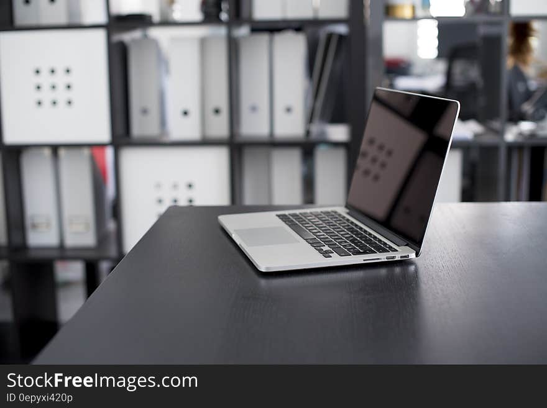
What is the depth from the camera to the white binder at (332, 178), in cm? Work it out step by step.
Opposite edges: (330, 145), (330, 205)
Real span parallel to the image plane ≈ 20.9 cm
Span in the image = 205 - 145 = 60 px
Focal length ≈ 670 px
Distance from the camera = focal length * real span / span in the image = 670 * 20.9 / 60 = 233.4 cm
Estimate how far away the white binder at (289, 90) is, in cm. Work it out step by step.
Opposite edges: (289, 31), (289, 137)
Real span parallel to the image plane ≈ 35.5 cm
Span in the image = 137 - 31 = 106 px
Distance from the camera = focal length * real span / span in the image = 670 * 35.5 / 106 = 224.4 cm
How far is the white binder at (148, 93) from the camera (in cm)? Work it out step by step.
Opposite edges: (145, 37), (148, 138)
Real span parallel to the image plane ≈ 34.8 cm
Span in the image = sqrt((148 - 145)^2 + (138 - 37)^2) = 101 px
Distance from the camera = focal length * real span / span in the image = 670 * 34.8 / 101 = 230.9 cm
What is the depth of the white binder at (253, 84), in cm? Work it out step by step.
Opposite edges: (255, 34), (254, 136)
Real span parallel to the image plane ≈ 34.9 cm
Span in the image = sqrt((255 - 254)^2 + (136 - 34)^2) = 102 px
Distance from the camera = focal length * real span / span in the image = 670 * 34.9 / 102 = 229.2 cm
